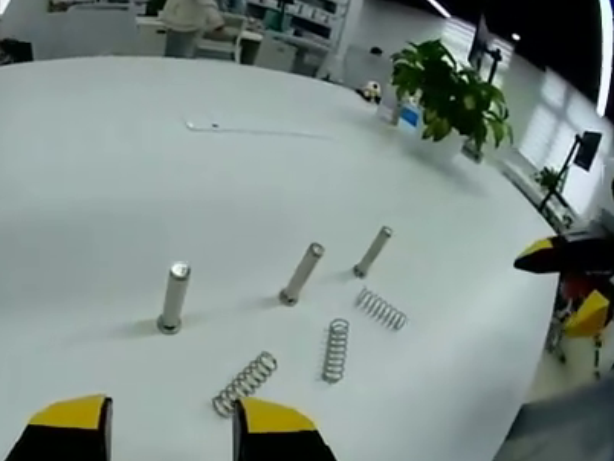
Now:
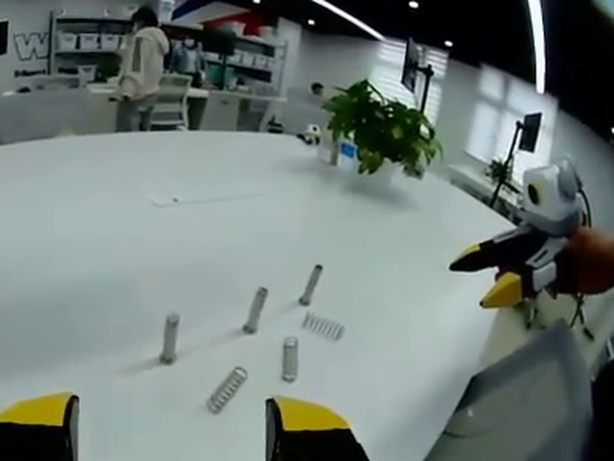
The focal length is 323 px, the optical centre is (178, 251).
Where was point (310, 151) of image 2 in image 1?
[369, 108]
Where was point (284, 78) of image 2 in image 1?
[344, 37]
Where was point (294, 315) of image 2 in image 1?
[346, 288]
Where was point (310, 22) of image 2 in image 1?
out of view
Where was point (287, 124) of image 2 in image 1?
[344, 79]
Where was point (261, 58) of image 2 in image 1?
[322, 13]
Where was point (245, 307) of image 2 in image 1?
[286, 268]
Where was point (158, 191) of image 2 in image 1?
[196, 116]
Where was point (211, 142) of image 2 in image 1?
[263, 78]
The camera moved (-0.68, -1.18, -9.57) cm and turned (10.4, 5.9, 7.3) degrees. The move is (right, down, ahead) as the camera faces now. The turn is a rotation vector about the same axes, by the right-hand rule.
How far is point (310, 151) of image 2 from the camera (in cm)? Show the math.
Same point in image 1: (369, 108)
Lens distortion: too large to triangulate
Estimated depth ≈ 122.2 cm
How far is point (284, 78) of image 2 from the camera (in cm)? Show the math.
Same point in image 1: (344, 37)
Lens distortion: too large to triangulate
Estimated depth ≈ 608.4 cm
